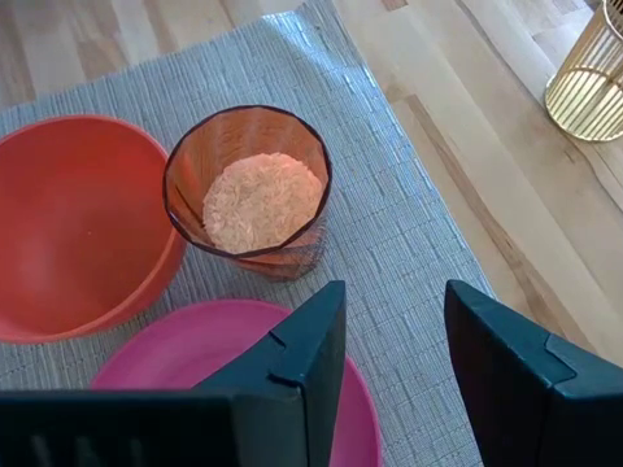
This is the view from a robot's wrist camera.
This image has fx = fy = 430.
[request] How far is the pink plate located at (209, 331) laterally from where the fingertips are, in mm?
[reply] The left/right gap between the gripper fingers and the pink plate located at (209, 331) measures 118 millimetres to the left.
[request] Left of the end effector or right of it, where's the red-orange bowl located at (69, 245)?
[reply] Relative to the end effector, the red-orange bowl located at (69, 245) falls on the left.
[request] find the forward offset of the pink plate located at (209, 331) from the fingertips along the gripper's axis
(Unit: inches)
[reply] The axial distance from the jaws to the pink plate located at (209, 331) is 6.1 inches.
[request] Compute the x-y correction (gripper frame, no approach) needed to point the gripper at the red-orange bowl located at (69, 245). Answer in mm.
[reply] The alignment correction needed for the red-orange bowl located at (69, 245) in the end effector's frame is 227 millimetres to the left and 59 millimetres down.
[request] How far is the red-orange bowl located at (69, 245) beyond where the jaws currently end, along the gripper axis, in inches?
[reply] Ignoring sideways offset, the red-orange bowl located at (69, 245) is ahead of the fingertips along the gripper's axis by 7.4 inches.
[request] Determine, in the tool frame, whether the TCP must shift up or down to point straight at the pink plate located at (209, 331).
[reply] In the tool frame, the vertical direction toward the pink plate located at (209, 331) is down.
